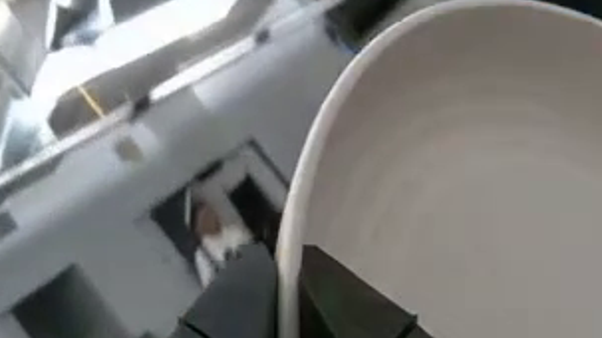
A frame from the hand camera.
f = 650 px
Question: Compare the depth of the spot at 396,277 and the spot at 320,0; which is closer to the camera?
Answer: the spot at 396,277

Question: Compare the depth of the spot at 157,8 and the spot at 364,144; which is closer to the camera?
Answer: the spot at 364,144

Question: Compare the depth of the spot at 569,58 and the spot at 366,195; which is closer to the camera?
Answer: the spot at 366,195

